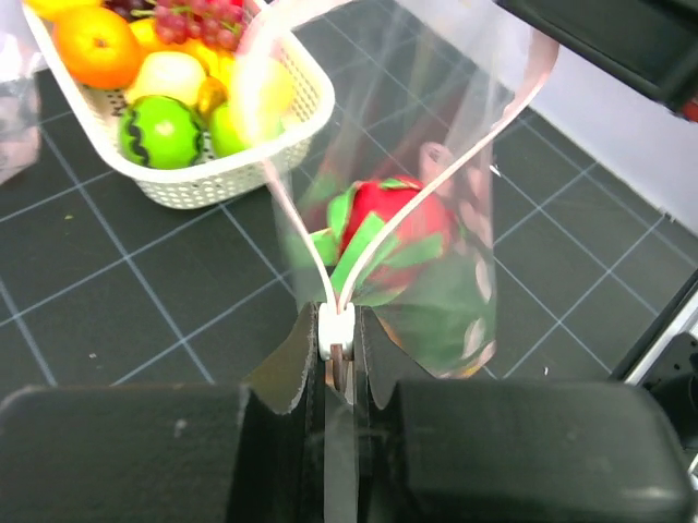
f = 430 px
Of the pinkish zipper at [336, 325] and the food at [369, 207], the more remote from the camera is the food.
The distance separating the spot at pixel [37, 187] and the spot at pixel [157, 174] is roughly 0.179 m.
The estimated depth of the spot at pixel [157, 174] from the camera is 0.370 m.
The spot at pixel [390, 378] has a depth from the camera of 0.083 m.
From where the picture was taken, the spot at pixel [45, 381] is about 0.359 m away.
